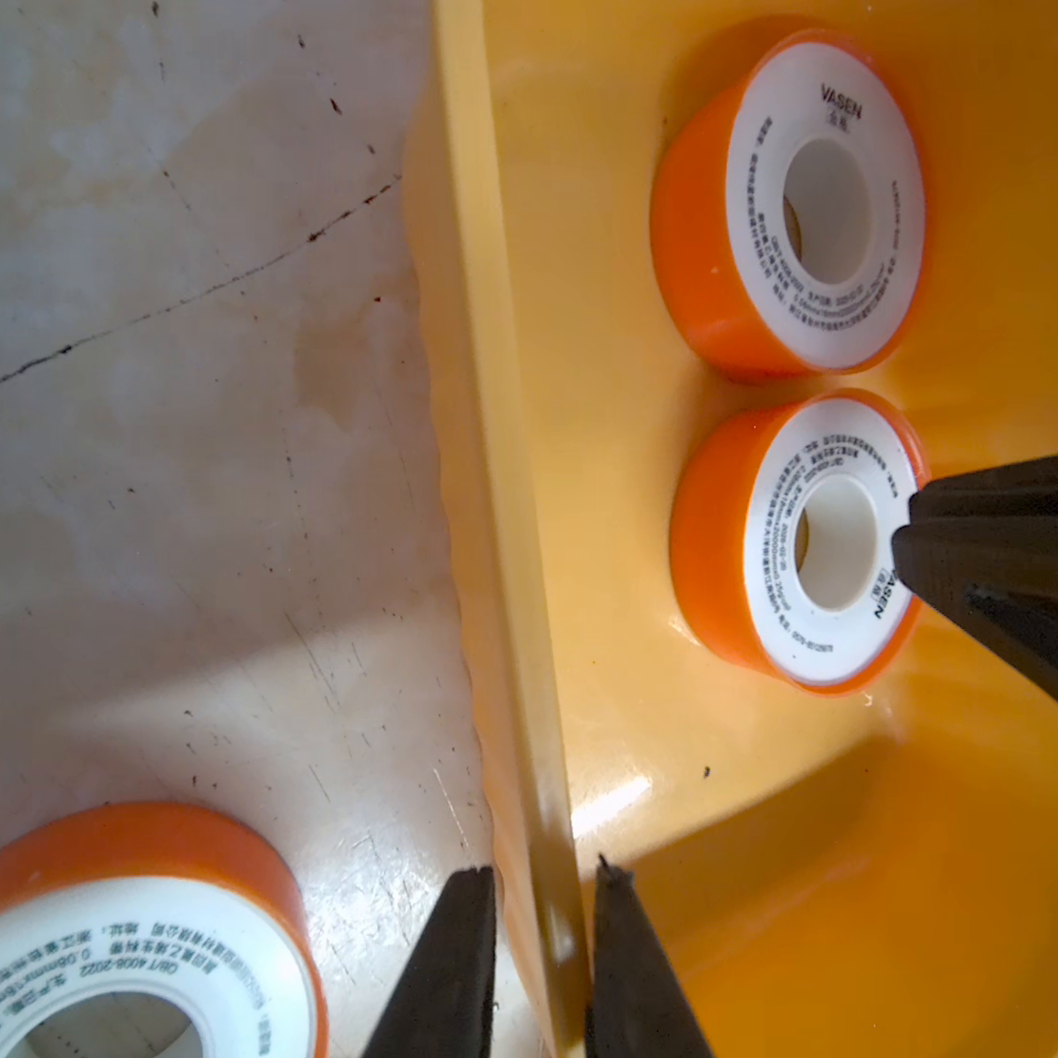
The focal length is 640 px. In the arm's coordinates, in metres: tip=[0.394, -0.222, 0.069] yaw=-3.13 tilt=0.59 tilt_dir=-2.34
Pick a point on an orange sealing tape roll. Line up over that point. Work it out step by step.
Orange sealing tape roll: at (797, 484)
Where the gripper would land: (526, 913)
Error right in the image ≈ 0.085 m
Error up in the image ≈ 0.061 m
Image right, in the arm's axes = (cos(yaw), sin(yaw)) = (cos(-3.13), sin(-3.13)) = (-1.000, -0.012)
Image up, in the arm's axes = (-sin(yaw), cos(yaw)) = (0.012, -1.000)
Move = error right × image right + error up × image up = 0.085 × (-1.000, -0.012) + 0.061 × (0.012, -1.000) = (-0.084, -0.062) m
Goal = tip + move = (0.394, -0.222) + (-0.084, -0.062) = (0.310, -0.284) m
Length of the move = √((-0.084)² + (-0.062)²) = 0.104 m
Lined up before the move (within 0.02 m)? 0.104 ≥ 0.02, so no
